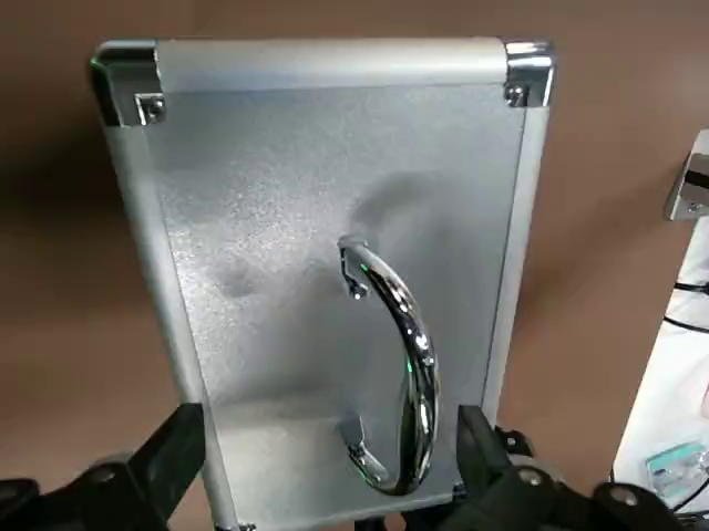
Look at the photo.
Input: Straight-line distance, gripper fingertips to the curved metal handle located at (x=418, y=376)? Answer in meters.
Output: 0.034 m
